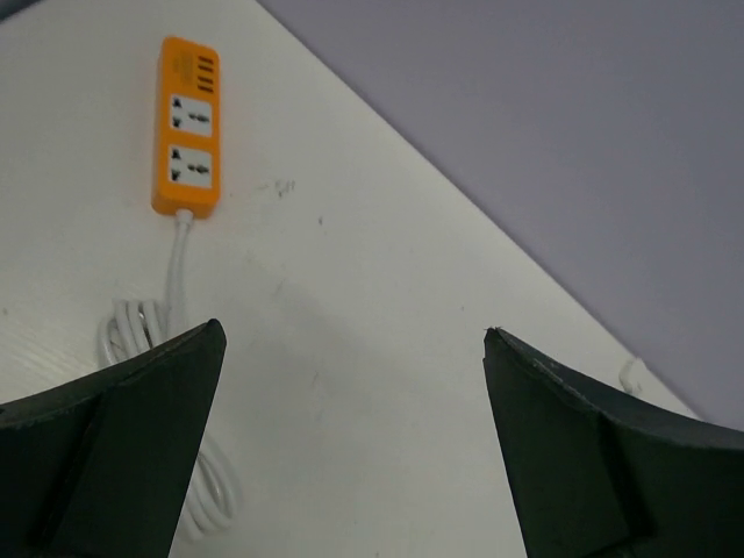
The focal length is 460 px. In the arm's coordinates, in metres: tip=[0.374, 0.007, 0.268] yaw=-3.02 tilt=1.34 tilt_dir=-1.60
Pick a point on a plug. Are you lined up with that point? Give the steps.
Plug: at (187, 122)
Going straight down, the gripper lands at: (178, 415)
Offset right in the image ≈ -0.043 m
Offset up in the image ≈ 0.231 m
Image right, in the arm's axes = (cos(yaw), sin(yaw)) = (cos(-3.02), sin(-3.02)) = (-0.993, -0.121)
Image up, in the arm's axes = (-sin(yaw), cos(yaw)) = (0.121, -0.993)
Move = offset right * image right + offset up * image up = -0.043 * (-0.993, -0.121) + 0.231 * (0.121, -0.993) = (0.071, -0.224) m
Target = tip + move = (0.374, 0.007) + (0.071, -0.224) = (0.445, -0.217) m
Distance to move = sqrt(0.071^2 + (-0.224)^2) = 0.235 m
Lined up (within 0.02 m)? 0.235 >= 0.02, so no
